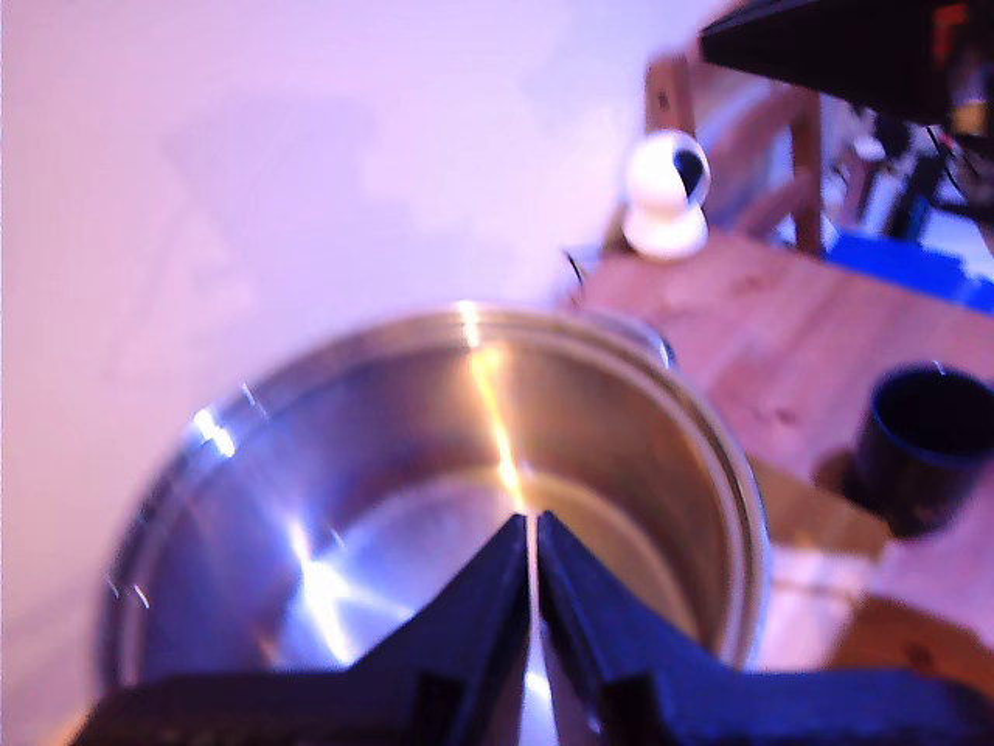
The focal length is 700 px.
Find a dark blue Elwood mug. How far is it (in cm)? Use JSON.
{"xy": [920, 428], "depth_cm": 49.6}
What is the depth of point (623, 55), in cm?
67.2
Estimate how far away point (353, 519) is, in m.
0.347
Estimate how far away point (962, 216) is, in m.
1.315
